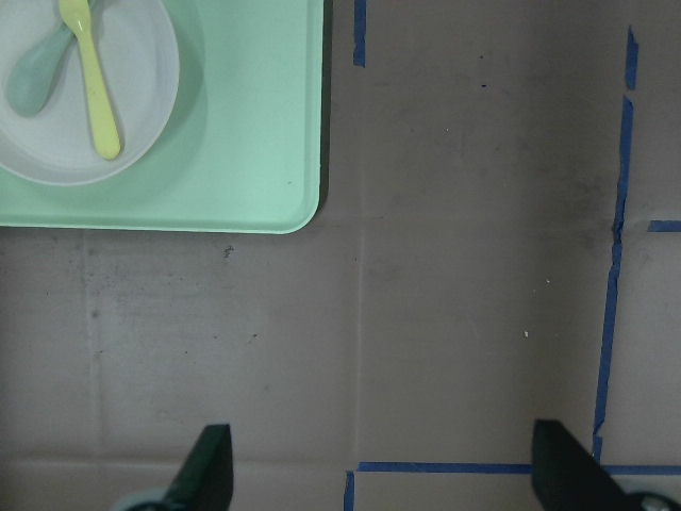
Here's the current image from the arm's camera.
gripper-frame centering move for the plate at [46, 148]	left 27.5 cm, up 12.4 cm
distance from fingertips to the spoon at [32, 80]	43.5 cm
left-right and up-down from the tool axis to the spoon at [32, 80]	left 28.1 cm, up 18.1 cm
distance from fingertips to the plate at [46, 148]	41.4 cm
